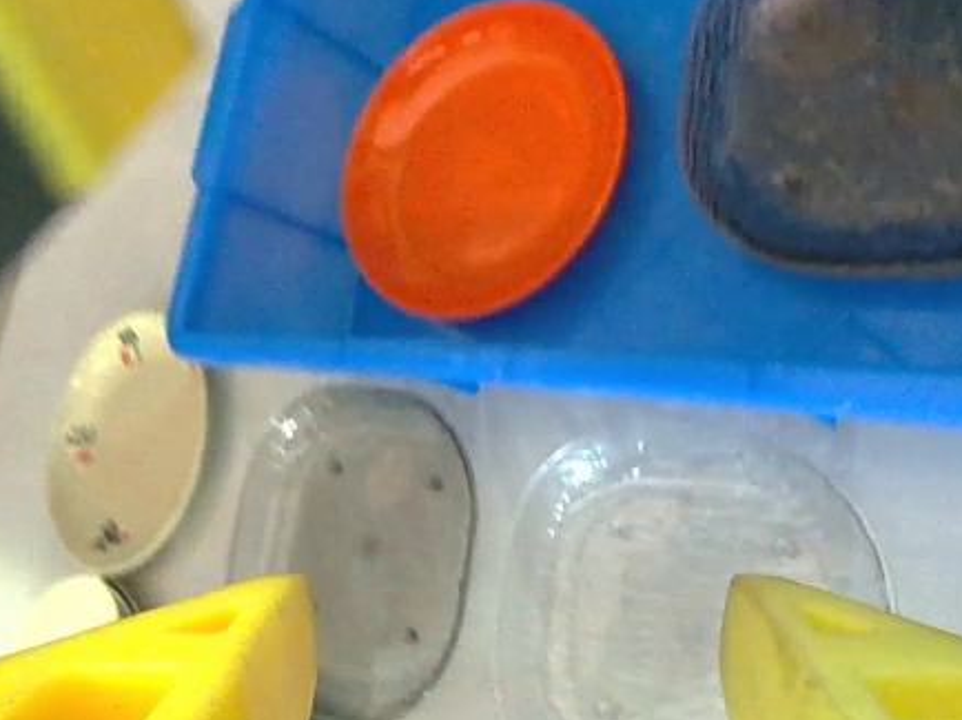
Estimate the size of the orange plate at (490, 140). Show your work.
Actual span ~ 14.8 cm
Edge pixels: (391, 299), (578, 19)
Apparent span = sqrt((578 - 391)**2 + (299 - 19)**2) = 337 px
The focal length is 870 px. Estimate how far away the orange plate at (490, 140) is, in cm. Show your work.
Depth = focal length * actual span / apparent span = 870 * 14.8 / 337 = 38.2 cm
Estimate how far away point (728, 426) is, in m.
0.322
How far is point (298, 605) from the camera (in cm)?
8.8
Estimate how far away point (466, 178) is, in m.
0.405
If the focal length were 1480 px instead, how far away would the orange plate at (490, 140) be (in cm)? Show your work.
Depth = focal length * actual span / apparent span = 1480 * 14.8 / 337 = 65.0 cm
